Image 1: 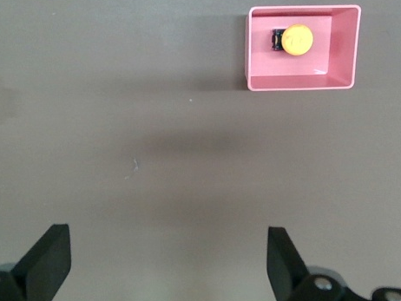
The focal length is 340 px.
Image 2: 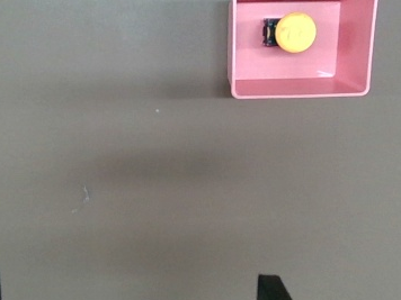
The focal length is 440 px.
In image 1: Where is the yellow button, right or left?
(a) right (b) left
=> a
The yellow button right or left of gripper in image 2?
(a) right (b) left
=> a
